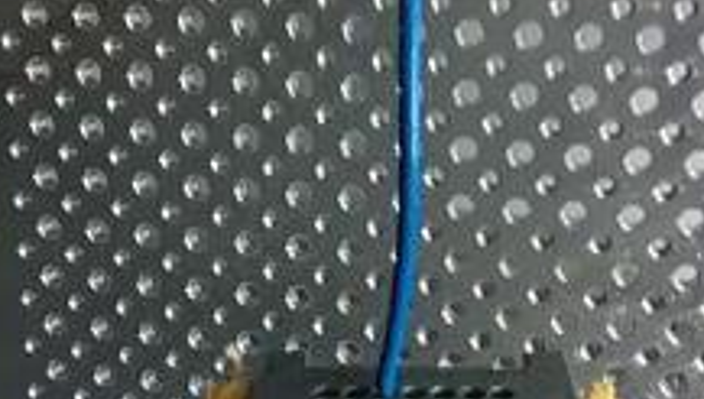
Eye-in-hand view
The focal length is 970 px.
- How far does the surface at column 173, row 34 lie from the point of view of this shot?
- 36 cm.
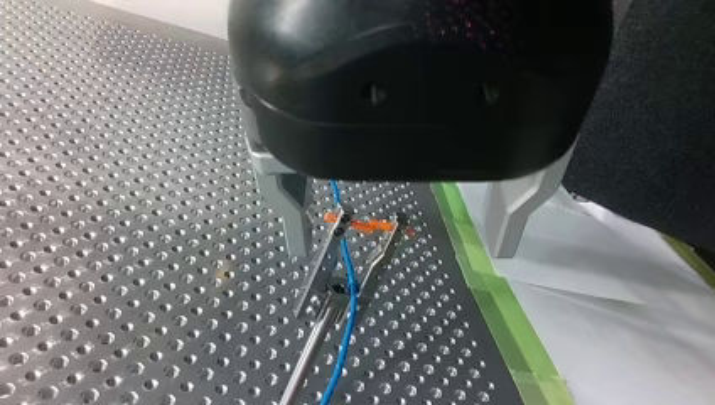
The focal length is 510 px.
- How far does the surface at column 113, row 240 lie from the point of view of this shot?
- 38 cm.
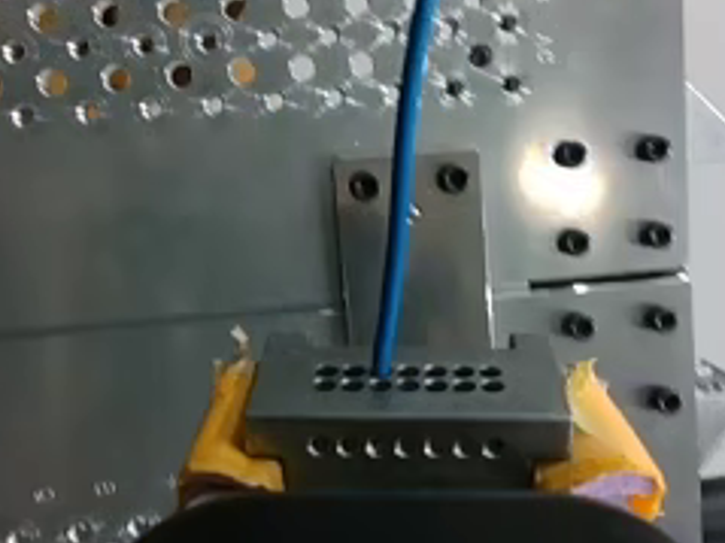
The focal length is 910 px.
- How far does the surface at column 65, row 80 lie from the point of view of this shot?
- 30 cm.
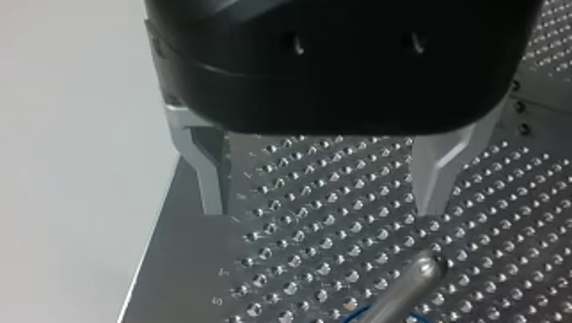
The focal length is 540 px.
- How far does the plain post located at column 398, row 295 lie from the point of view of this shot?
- 20 cm.
